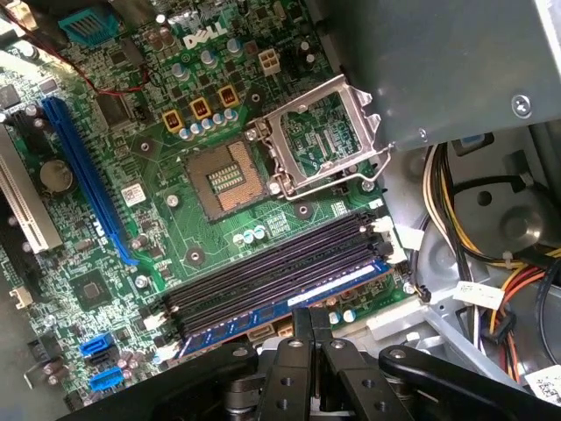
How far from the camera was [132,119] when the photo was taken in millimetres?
213

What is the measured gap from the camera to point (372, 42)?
16.2cm

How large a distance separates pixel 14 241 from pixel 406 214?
0.816 ft

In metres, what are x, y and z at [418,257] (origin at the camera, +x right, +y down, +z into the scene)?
(0.093, 0.029, 0.233)

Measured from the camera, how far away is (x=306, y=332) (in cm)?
13.4

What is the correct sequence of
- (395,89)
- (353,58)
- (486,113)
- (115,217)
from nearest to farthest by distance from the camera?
(486,113) → (395,89) → (353,58) → (115,217)

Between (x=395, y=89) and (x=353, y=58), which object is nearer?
(x=395, y=89)

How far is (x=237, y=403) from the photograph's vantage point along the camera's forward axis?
0.336 feet

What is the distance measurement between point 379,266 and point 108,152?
0.589 ft

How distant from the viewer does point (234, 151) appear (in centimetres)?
21.3

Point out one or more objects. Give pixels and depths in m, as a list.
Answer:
- open processor socket (232, 175): 0.217 m
- ram (289, 297): 0.212 m

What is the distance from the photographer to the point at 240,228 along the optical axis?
8.71 inches

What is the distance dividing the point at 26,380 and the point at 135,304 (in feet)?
0.250

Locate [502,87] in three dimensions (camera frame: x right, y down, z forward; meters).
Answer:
(0.060, -0.034, 0.092)

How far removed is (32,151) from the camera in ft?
0.683

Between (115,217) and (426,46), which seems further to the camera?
(115,217)

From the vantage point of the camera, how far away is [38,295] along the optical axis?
0.689 feet

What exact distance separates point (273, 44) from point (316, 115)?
5.0 cm
